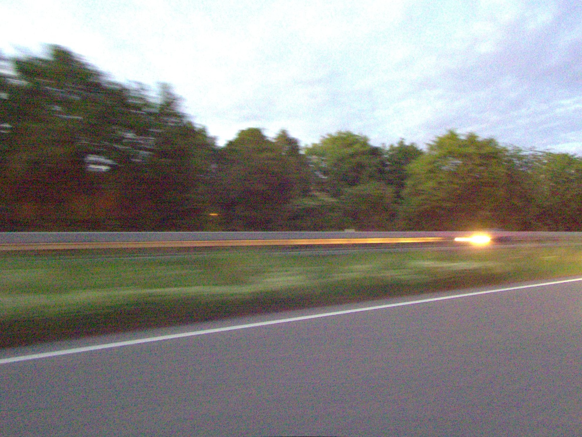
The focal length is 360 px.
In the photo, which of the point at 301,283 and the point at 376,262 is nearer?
the point at 301,283

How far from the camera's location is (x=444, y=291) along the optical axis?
7.33m

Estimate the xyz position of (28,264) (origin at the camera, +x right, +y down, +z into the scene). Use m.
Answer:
(-4.33, 0.74, 6.13)

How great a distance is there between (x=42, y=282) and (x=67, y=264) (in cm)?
78

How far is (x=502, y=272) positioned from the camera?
8.48 metres

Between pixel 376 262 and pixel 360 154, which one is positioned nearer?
pixel 376 262

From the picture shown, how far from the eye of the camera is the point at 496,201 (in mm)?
33745

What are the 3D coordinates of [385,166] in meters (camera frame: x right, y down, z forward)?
(13.39, -6.98, 49.88)

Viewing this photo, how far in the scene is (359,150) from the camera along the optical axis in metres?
40.7

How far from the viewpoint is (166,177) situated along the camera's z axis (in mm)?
19542

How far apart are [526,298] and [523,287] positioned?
3.80 ft

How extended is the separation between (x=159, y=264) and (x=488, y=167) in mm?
30039

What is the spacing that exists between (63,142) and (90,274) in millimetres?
12639

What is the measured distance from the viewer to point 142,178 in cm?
1900

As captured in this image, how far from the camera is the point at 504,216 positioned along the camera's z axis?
34059 mm

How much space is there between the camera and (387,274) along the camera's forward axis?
708 centimetres

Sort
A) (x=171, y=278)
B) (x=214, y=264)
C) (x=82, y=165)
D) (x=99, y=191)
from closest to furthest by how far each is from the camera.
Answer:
1. (x=171, y=278)
2. (x=214, y=264)
3. (x=82, y=165)
4. (x=99, y=191)

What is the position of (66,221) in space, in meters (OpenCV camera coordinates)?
(-10.75, 0.13, 17.68)

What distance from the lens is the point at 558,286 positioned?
816cm

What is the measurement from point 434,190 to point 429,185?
0.72 meters

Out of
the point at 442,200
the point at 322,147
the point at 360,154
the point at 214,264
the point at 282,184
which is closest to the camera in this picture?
the point at 214,264

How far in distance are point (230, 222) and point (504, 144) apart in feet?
97.8

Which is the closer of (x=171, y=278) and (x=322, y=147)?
(x=171, y=278)
